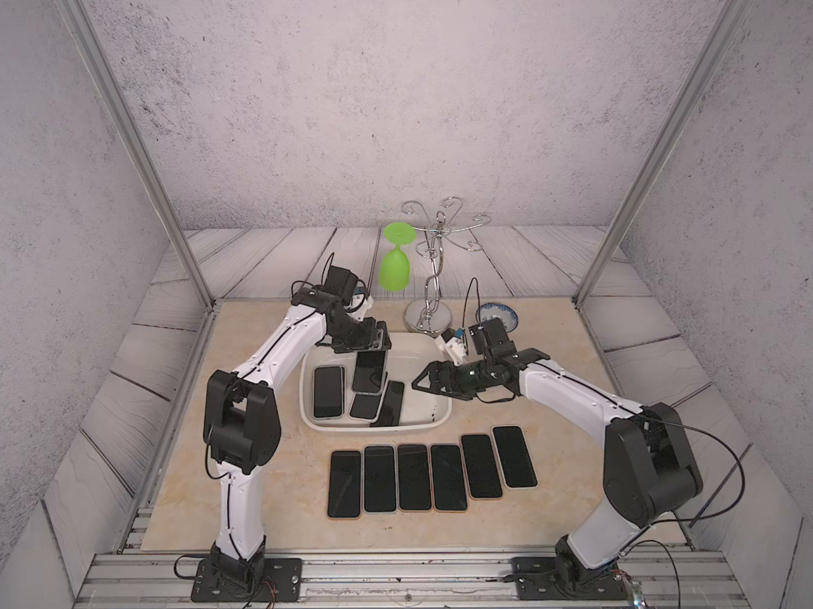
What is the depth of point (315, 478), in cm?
88.2
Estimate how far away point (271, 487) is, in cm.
87.1
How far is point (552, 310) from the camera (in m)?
1.22
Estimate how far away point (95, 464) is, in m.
0.77
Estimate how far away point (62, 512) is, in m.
0.69
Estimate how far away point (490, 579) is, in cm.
76.1
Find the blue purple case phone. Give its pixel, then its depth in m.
(516, 459), 0.901 m
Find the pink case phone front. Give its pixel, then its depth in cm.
(446, 490), 84.9 cm
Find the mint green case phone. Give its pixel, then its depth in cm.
(330, 389), 98.3 cm
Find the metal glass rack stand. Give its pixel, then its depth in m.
(431, 316), 1.174 m
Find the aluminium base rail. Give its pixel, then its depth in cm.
(412, 582), 75.9 cm
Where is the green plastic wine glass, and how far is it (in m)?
(393, 274), 0.994 m
